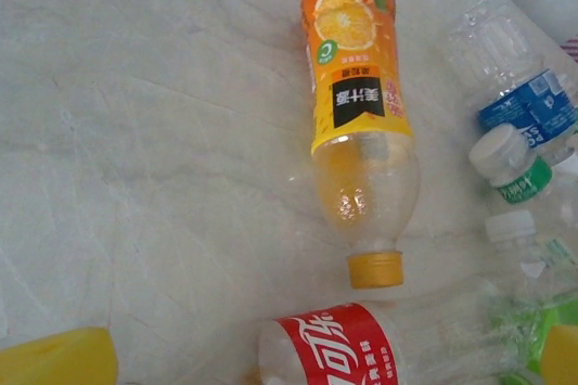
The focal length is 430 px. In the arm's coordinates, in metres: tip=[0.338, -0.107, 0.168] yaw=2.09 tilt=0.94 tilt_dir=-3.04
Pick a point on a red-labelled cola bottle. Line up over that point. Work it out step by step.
Red-labelled cola bottle: pixel (418, 345)
Spot straight below the gripper: (183, 354)
Error right in the picture ≈ 0.102 m
Error up in the picture ≈ 0.004 m
Picture right, in the arm's axes = (cos(yaw), sin(yaw)) = (cos(2.09), sin(2.09)) = (-0.496, 0.868)
Picture up, in the arm's axes = (-sin(yaw), cos(yaw)) = (-0.868, -0.496)
Move = error right · picture right + error up · picture up = 0.102 · (-0.496, 0.868) + 0.004 · (-0.868, -0.496) = (-0.054, 0.087) m
Goal = tip + move = (0.338, -0.107) + (-0.054, 0.087) = (0.284, -0.020) m
Distance to move = √((-0.054)² + 0.087²) = 0.102 m
Lined up to begin with (within 0.02 m)? 0.102 ≥ 0.02, so no
